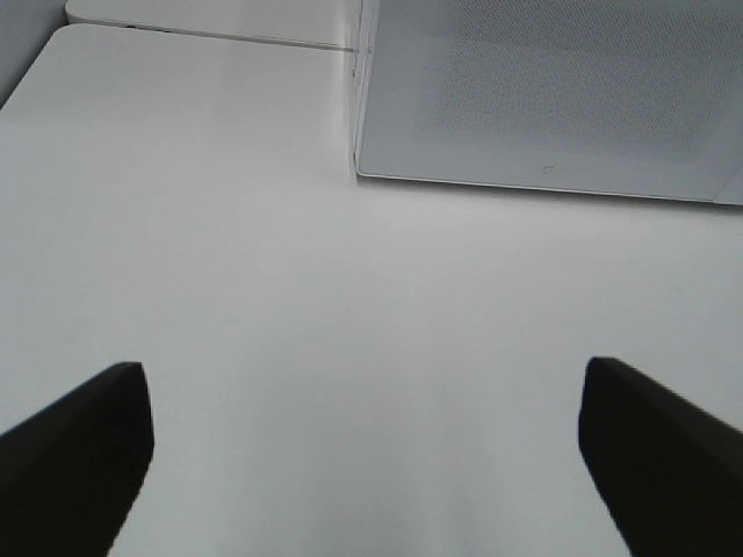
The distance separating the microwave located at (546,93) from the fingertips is 396mm.
